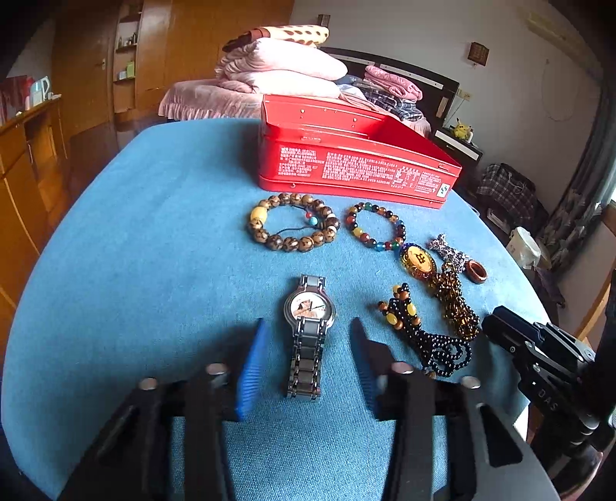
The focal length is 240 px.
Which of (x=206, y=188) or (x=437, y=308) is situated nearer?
(x=437, y=308)

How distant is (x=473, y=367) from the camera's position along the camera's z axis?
0.131m

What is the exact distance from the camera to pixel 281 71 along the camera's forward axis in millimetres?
900

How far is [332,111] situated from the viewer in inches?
14.58

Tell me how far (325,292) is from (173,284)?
103 millimetres

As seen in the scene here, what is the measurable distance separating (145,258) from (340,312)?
5.75 inches

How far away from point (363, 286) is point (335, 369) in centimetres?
6.7

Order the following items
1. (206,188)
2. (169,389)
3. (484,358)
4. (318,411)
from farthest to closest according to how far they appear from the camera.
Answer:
(206,188)
(484,358)
(318,411)
(169,389)

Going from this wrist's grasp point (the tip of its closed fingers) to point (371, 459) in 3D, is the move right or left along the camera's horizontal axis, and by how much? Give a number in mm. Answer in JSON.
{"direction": "right", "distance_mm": 33}

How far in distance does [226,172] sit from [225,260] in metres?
0.134

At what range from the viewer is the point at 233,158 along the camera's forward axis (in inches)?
10.65

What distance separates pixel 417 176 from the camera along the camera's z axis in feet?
0.793

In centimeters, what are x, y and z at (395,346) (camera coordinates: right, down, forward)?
(5.6, 5.3, 13.8)

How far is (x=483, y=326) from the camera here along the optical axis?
0.151m

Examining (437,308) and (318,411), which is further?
(437,308)

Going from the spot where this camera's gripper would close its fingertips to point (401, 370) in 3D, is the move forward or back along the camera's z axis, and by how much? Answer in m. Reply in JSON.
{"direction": "back", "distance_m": 0.058}

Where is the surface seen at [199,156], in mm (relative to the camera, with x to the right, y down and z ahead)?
(-143, -139, 266)

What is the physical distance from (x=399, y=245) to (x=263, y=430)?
7.00 inches

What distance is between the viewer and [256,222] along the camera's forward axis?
177mm

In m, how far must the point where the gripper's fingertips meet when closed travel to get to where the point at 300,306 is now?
0.012

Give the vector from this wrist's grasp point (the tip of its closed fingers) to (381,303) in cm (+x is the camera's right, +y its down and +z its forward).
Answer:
(4.8, -0.8, 1.6)

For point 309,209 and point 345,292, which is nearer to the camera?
point 345,292

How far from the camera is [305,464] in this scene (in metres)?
0.083

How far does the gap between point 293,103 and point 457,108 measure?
7.980 ft

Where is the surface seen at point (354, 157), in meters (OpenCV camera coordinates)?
(0.045, -0.104, 0.215)

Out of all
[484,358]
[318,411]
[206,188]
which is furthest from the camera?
[206,188]

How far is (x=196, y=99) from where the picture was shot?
1.154 m
